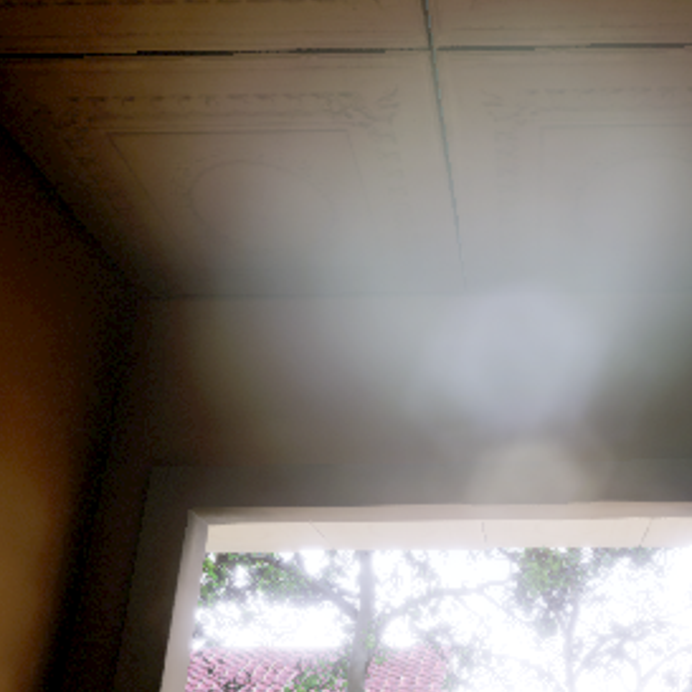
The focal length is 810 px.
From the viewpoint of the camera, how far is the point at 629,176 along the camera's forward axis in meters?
1.97

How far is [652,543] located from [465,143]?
3.77 metres

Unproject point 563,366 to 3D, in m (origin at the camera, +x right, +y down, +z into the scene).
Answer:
(0.64, 0.06, 2.31)

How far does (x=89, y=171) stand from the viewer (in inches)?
87.6

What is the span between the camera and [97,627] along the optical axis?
87.9 inches

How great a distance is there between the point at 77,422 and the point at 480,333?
3.67 ft

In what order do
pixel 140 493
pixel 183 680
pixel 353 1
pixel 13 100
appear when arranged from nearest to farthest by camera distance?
pixel 353 1 → pixel 13 100 → pixel 183 680 → pixel 140 493

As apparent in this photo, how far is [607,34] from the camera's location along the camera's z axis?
1.63 metres

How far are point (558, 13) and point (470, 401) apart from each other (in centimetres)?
107

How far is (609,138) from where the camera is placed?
187 cm

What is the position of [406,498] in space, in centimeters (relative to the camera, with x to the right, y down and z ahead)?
(18, 42, 221)

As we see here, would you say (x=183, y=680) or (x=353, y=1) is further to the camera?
(x=183, y=680)

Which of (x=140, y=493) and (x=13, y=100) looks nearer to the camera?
(x=13, y=100)

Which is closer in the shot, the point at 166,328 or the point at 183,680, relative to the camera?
the point at 183,680

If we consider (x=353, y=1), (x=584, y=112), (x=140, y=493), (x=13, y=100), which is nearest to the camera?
(x=353, y=1)

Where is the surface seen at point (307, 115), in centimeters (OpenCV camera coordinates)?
(-6, -51, 195)

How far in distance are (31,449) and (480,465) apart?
1.10m

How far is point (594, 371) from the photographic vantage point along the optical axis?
2278 mm

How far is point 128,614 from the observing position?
222 cm

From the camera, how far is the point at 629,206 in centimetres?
206

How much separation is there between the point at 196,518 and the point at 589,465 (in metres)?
1.11

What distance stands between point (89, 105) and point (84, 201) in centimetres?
37

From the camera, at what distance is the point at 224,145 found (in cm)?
208
